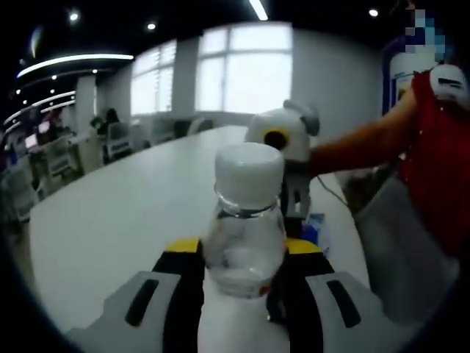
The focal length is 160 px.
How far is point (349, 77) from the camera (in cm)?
166.1
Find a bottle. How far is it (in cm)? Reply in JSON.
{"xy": [244, 249], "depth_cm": 7.5}
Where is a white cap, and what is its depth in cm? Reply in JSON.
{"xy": [248, 167], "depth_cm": 6.3}
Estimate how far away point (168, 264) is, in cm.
7.1
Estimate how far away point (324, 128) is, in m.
2.16
